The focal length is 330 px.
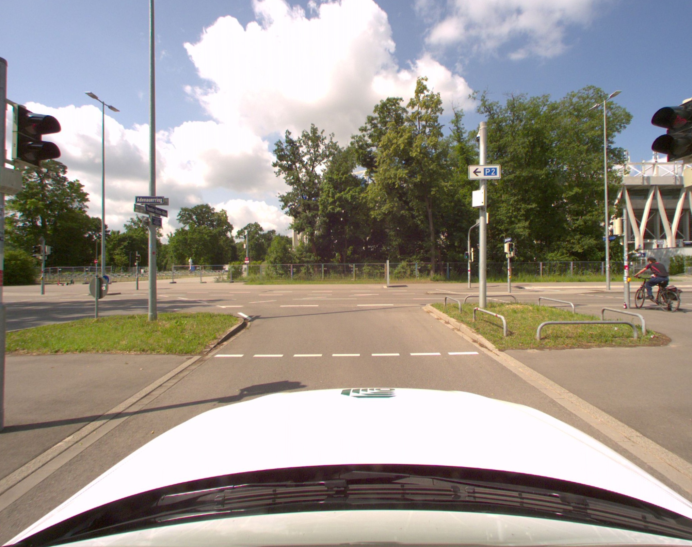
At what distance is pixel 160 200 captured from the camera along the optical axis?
30.5 ft

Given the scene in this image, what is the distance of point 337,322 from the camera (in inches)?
359

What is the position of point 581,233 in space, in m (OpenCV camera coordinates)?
(27.50, -4.59, 36.79)

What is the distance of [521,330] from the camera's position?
22.2 ft

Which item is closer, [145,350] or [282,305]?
[145,350]

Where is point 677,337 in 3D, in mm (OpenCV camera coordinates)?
(6489, 1226, 6131)

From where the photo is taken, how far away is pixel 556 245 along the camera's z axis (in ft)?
123

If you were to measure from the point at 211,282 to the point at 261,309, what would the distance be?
30.4m

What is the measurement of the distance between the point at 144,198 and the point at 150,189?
1.24 feet

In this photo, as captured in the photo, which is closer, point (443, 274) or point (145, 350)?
point (145, 350)

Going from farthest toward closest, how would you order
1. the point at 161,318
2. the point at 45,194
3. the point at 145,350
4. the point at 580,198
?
1. the point at 45,194
2. the point at 580,198
3. the point at 161,318
4. the point at 145,350

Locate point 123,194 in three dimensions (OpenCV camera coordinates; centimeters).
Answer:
(-586, -206, 902)

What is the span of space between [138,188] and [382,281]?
1110 inches

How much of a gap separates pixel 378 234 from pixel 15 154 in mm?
39114

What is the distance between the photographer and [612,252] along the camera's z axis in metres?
36.2

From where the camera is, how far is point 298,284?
34071mm

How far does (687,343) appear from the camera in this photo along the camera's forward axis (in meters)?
5.65

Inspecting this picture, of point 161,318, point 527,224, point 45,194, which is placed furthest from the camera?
point 45,194

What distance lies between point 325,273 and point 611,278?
30927 mm

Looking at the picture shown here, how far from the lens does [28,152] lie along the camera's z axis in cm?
343

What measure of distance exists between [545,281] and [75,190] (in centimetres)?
7882

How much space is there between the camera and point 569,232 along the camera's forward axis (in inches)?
1464

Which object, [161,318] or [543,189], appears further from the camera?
[543,189]
